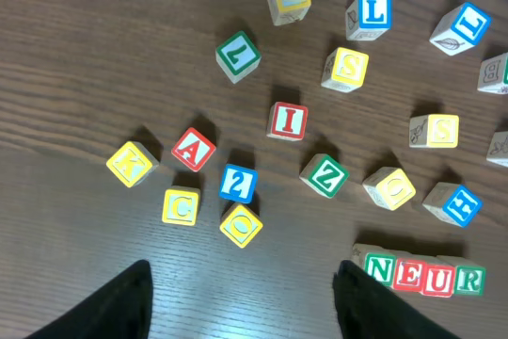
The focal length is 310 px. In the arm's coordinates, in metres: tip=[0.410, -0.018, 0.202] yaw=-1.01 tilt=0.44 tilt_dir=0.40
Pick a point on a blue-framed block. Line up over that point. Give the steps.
Blue-framed block: at (227, 196)
Where the gripper would land: (223, 199)
Offset right in the picture ≈ 0.003 m
Offset up in the picture ≈ 0.006 m
Picture right, in the arm's axes = (cos(yaw), sin(yaw)) = (cos(-1.01), sin(-1.01)) = (0.532, -0.847)
Picture up, in the arm's axes = (-sin(yaw), cos(yaw)) = (0.847, 0.532)
Move = offset right × picture right + offset up × picture up = 0.003 × (0.532, -0.847) + 0.006 × (0.847, 0.532) = (0.007, 0.001) m
Target = tip + move = (0.410, -0.018) + (0.007, 0.001) = (0.417, -0.017) m
Distance to move = √(0.007² + 0.001²) = 0.007 m
Lined up before moving (within 0.02 m)? 0.007 < 0.02, so yes
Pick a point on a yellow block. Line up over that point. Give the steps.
Yellow block: at (242, 225)
Where the gripper would land: (223, 199)
Offset right in the picture ≈ 0.017 m
Offset up in the picture ≈ -0.020 m
Picture right, in the arm's axes = (cos(yaw), sin(yaw)) = (cos(-1.01), sin(-1.01)) = (0.532, -0.847)
Picture up, in the arm's axes = (-sin(yaw), cos(yaw)) = (0.847, 0.532)
Move = offset right × picture right + offset up × picture up = 0.017 × (0.532, -0.847) + (-0.020) × (0.847, 0.532) = (-0.008, -0.025) m
Target = tip + move = (0.410, -0.018) + (-0.008, -0.025) = (0.402, -0.043) m
Distance to move = √((-0.008)² + (-0.025)²) = 0.026 m
Lined up before moving (within 0.02 m)? 0.026 ≥ 0.02, so no
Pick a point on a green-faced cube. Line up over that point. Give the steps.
Green-faced cube: at (237, 55)
Where the gripper would land: (223, 199)
Offset right in the picture ≈ 0.010 m
Offset up in the picture ≈ 0.131 m
Picture right, in the arm's axes = (cos(yaw), sin(yaw)) = (cos(-1.01), sin(-1.01)) = (0.532, -0.847)
Picture up, in the arm's axes = (-sin(yaw), cos(yaw)) = (0.847, 0.532)
Move = offset right × picture right + offset up × picture up = 0.010 × (0.532, -0.847) + 0.131 × (0.847, 0.532) = (0.116, 0.061) m
Target = tip + move = (0.410, -0.018) + (0.116, 0.061) = (0.526, 0.043) m
Distance to move = √(0.116² + 0.061²) = 0.131 m
Lined up before moving (within 0.02 m)? 0.131 ≥ 0.02, so no
